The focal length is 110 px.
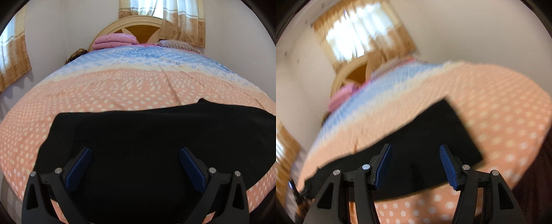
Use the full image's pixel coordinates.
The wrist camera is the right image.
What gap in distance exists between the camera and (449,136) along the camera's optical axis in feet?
0.466

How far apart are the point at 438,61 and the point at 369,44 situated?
52.34 inches

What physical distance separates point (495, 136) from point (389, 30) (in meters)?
2.018

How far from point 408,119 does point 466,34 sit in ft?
4.404

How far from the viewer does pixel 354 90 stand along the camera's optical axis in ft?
4.781

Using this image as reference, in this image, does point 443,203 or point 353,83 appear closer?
point 443,203

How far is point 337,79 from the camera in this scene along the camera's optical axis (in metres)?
1.516

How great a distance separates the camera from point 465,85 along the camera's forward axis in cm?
21.9

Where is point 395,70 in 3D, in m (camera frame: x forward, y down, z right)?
(1.143, -0.560, -0.236)

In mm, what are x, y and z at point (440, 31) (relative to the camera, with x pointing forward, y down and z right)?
(1248, -1403, 416)

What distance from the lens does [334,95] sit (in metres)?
1.370

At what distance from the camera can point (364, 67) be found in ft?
5.116

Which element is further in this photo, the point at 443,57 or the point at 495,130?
the point at 443,57

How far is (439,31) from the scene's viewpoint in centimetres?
128.1

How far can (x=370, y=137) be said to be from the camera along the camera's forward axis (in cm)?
29.1

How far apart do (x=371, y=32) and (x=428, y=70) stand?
160.4cm

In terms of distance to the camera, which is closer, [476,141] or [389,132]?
[476,141]
